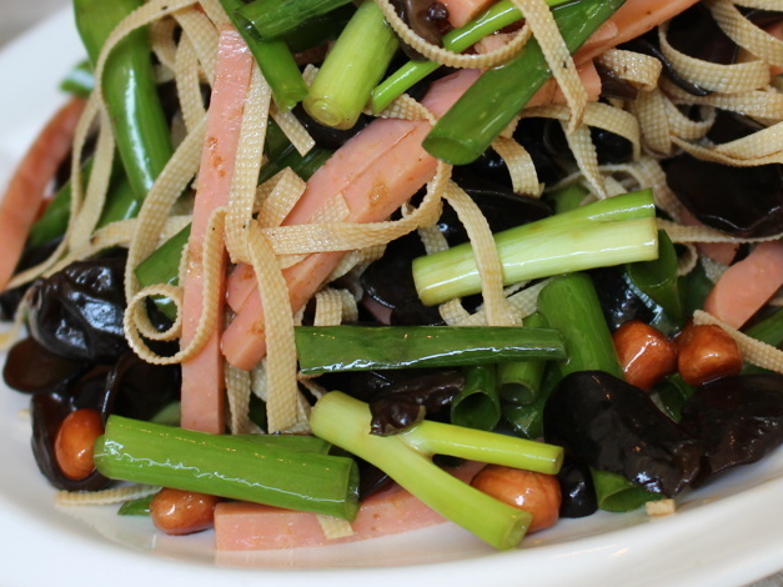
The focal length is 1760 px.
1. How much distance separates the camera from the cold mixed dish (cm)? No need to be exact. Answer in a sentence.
It's about 36 centimeters away.
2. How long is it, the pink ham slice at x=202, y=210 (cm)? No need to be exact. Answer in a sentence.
That's around 8 centimeters.
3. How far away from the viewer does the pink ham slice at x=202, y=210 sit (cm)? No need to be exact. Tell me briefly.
35 centimeters.
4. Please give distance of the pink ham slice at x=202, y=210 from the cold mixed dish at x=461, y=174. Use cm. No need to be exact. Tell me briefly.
Best guess: 5 centimeters.
